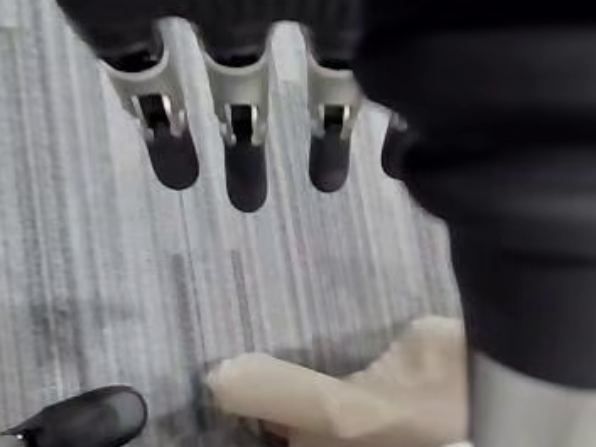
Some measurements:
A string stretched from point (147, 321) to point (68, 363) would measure 9 cm.
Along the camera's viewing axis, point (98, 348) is 54 cm out.
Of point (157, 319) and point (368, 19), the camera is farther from point (157, 319).
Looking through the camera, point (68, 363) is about 53 cm away.
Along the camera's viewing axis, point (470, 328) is 7 cm out.
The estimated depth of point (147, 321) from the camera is 57 cm.
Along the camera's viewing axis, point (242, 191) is 19 cm out.
